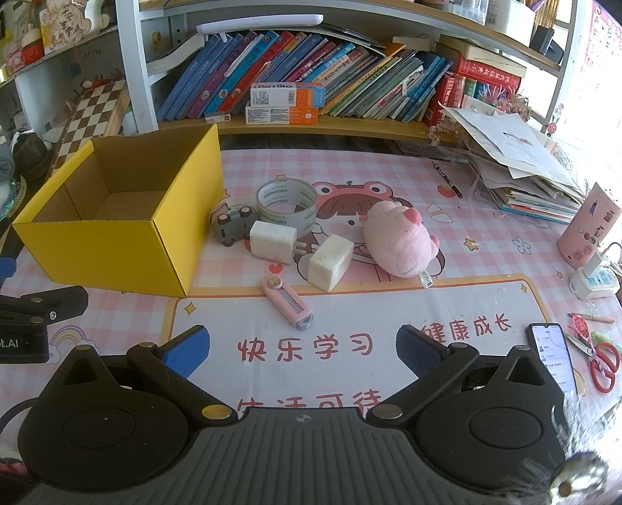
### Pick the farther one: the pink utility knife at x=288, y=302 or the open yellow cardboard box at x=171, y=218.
pink utility knife

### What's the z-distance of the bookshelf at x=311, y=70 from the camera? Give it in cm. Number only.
50.3

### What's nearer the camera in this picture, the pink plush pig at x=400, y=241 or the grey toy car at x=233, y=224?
pink plush pig

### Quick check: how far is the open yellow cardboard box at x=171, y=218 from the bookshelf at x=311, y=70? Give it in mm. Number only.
445

